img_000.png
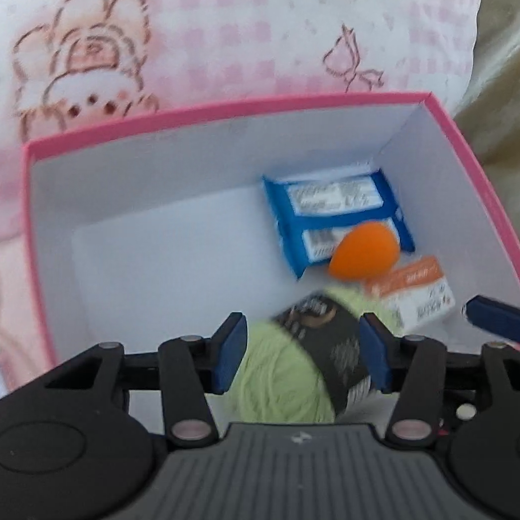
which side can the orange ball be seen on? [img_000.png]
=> right
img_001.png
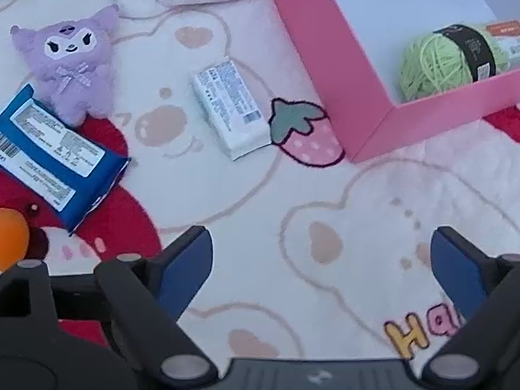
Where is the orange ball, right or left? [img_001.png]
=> left
